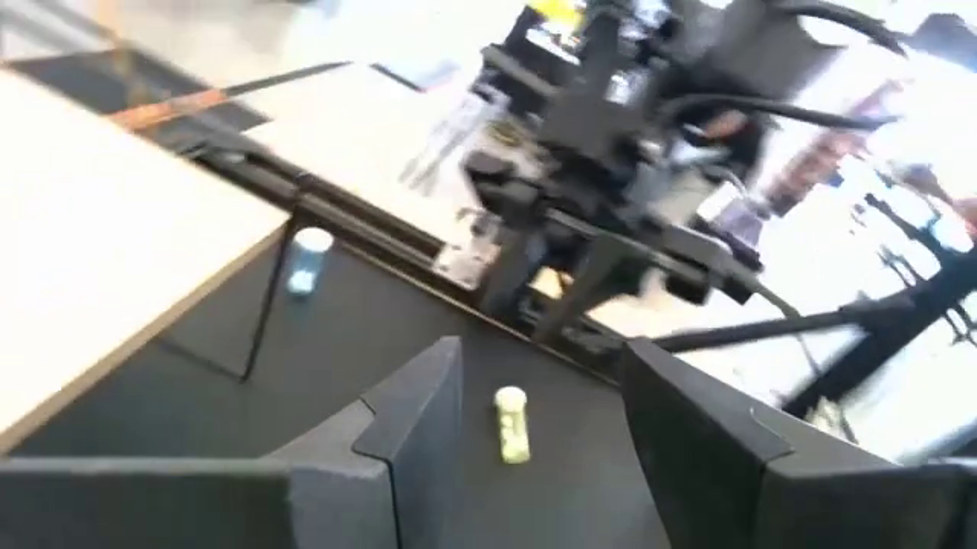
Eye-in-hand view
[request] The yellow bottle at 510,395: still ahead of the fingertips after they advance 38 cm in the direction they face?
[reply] no
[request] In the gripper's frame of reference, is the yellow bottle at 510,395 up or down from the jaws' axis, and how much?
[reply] 19.6 cm down
